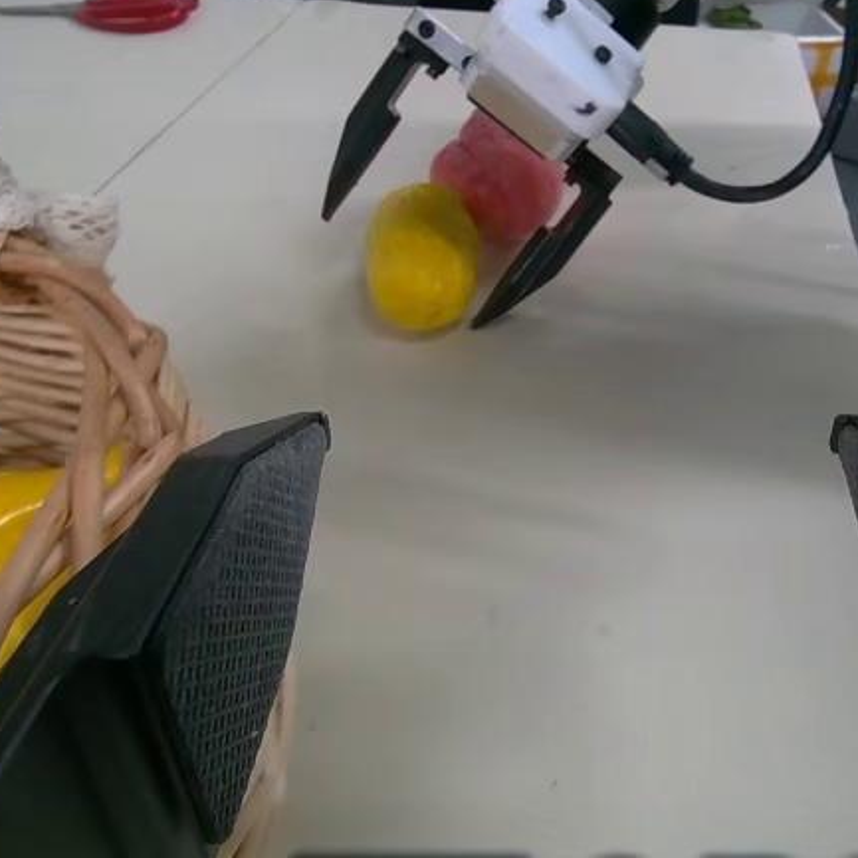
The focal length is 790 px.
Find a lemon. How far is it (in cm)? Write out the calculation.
Pixel: (423, 238)
Endpoints: (367, 257), (476, 257)
Size in pixels = 476 - 367 = 109 px
Actual size ≈ 4.3 cm
Depth = focal length × actual size / size in pixels = 790 × 4.3 / 109 = 31.2 cm
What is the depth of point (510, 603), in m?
0.225
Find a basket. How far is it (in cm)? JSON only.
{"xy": [8, 343], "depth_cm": 20.2}
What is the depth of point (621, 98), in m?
0.240
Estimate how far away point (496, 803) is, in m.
0.183
